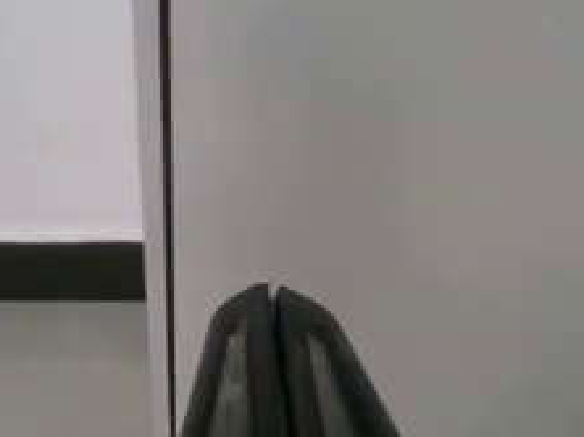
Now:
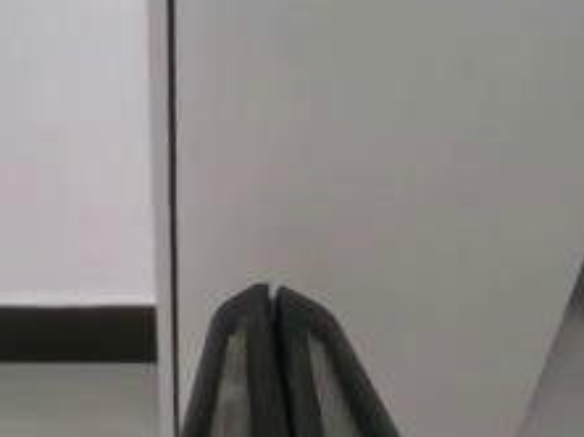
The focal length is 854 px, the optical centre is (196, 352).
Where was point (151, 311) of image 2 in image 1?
[139, 249]
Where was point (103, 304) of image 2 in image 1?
[88, 239]
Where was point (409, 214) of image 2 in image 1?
[473, 203]
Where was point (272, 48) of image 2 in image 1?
out of view
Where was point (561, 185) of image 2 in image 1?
out of view
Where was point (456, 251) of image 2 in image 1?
[529, 246]
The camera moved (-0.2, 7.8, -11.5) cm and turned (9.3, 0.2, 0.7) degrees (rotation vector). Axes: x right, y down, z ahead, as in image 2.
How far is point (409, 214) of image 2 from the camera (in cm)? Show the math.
Match in image 1: (473, 203)
Lens distortion: small
Corrected for the turn = (473, 203) rotated by (-9.3, -0.2, -0.7) degrees = (465, 340)
Shift in y = 340 - 214 = 126 px
Pixels from centre = 340 - 352 = -12 px
Depth = (focal length * move down - pixels from centre * move ahead) / shift = (854 * 7.8 - (-12) * (-11.5)) / 126 = (6661.2 - 138) / 126 = 6523.2 / 126 = 51.8 cm
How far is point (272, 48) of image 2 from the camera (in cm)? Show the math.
Match in image 1: out of view, so can't triangulate
Depth ~ 44.3 cm
